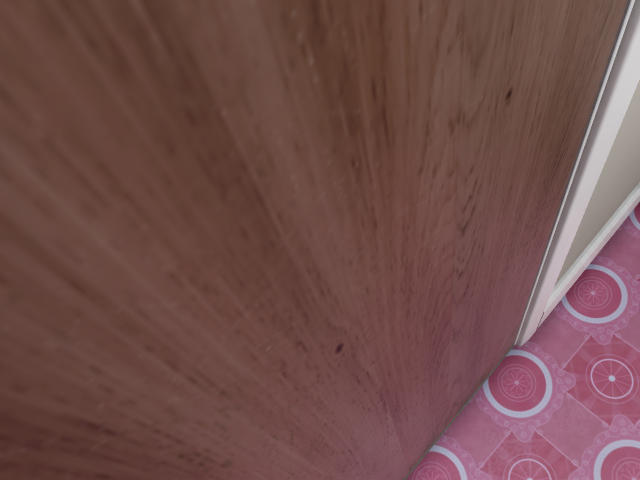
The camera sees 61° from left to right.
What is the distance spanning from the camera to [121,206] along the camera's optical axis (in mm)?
174

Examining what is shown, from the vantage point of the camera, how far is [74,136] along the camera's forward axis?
14.8 centimetres

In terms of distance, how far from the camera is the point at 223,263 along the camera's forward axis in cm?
23.0

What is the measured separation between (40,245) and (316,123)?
114mm

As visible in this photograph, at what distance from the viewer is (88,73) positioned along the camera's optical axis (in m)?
0.141

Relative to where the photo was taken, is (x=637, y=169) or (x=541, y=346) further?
(x=541, y=346)

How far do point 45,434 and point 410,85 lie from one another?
0.216 metres

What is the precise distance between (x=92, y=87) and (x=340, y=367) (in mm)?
311

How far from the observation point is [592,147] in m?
0.585

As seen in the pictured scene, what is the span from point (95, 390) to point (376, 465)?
607mm

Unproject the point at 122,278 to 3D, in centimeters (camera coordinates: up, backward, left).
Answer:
(-1.4, -19.2, 6.9)

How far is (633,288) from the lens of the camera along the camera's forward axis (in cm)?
113.6

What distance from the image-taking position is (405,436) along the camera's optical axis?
2.574 ft

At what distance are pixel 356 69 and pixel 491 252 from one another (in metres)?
0.380

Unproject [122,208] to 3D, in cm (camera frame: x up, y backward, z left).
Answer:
(1.0, -17.4, 6.3)

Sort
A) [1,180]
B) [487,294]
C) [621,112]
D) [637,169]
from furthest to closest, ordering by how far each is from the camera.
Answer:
[637,169] > [487,294] > [621,112] > [1,180]

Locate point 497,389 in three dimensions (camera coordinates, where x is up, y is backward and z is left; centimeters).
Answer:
(-29.7, -108.6, -35.3)

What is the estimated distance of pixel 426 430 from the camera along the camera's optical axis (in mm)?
898

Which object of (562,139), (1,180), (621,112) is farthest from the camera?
(621,112)

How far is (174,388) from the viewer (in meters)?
0.257

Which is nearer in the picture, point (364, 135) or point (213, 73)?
point (213, 73)

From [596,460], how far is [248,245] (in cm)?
100.7

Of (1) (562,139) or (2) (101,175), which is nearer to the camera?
(2) (101,175)
